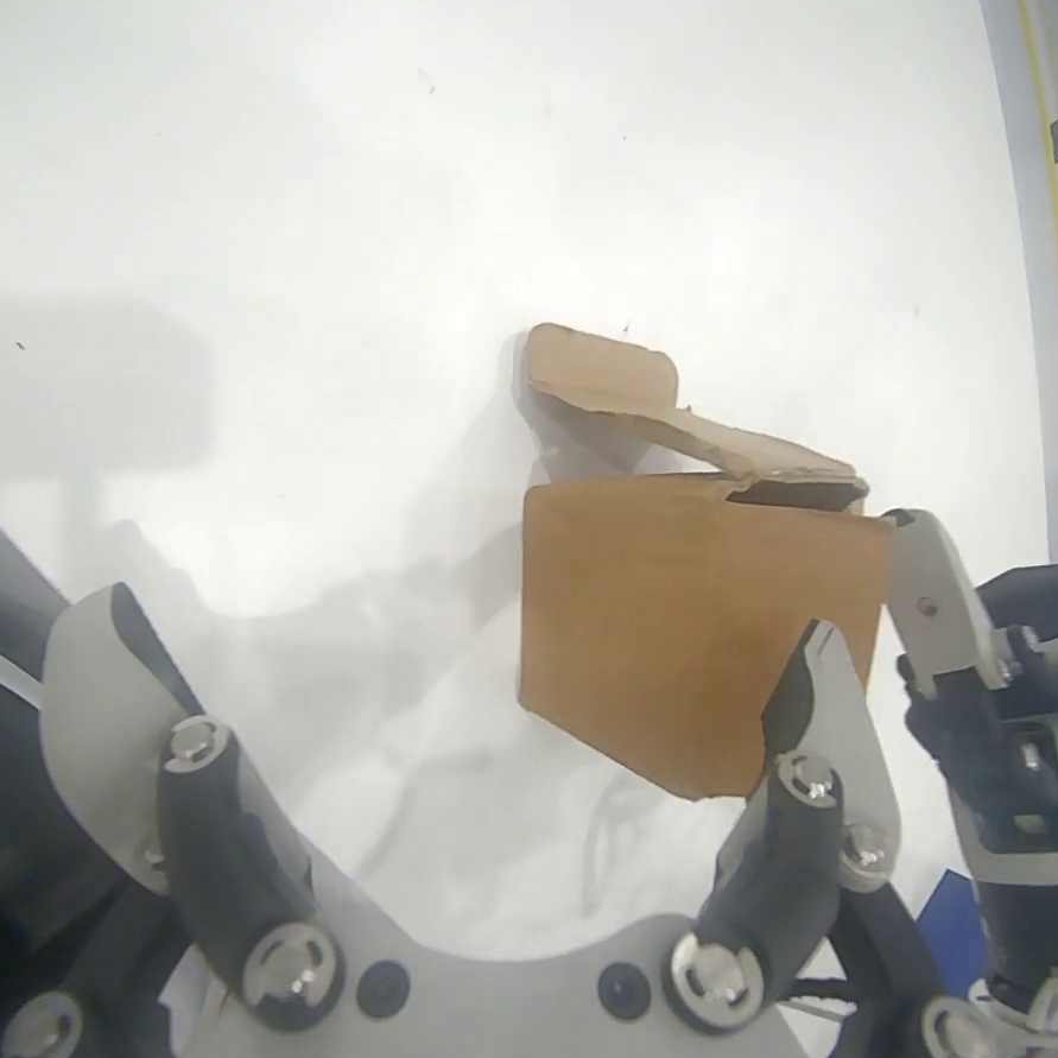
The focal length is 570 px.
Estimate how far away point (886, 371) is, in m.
0.313
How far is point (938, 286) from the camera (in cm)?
33.3
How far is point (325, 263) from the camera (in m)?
0.154
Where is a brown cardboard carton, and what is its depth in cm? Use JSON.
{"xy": [671, 599], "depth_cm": 15.0}
